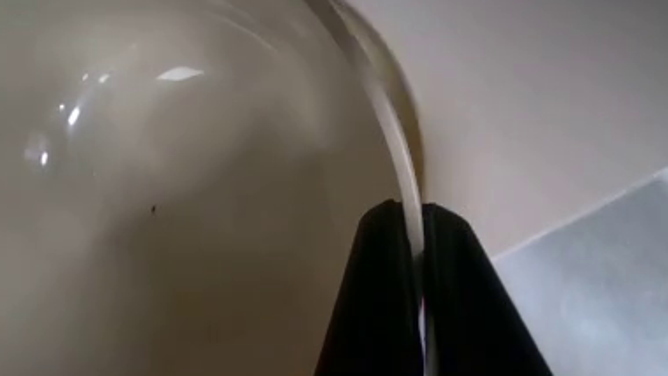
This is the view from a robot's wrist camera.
Q1. What's the range from the camera to the surface at (610,58)?
a) 9.0 centimetres b) 19.7 centimetres
A1. b

Q2. What is the depth value of the surface at (522,153)?
a) 39.1 centimetres b) 20.7 centimetres
A2. b

Q3. Is the surface at (570,113) in excess of 50 centimetres from the lens?
a) No b) Yes
A3. a

Q4. For the log: distance between the surface at (610,58) and the surface at (482,4)?
a) 2.7 centimetres b) 4.9 centimetres
A4. b

Q5. What depth would a depth sensor at the camera report for the surface at (656,108)?
a) 10.1 centimetres b) 71.5 centimetres c) 37.3 centimetres d) 19.4 centimetres
A5. d

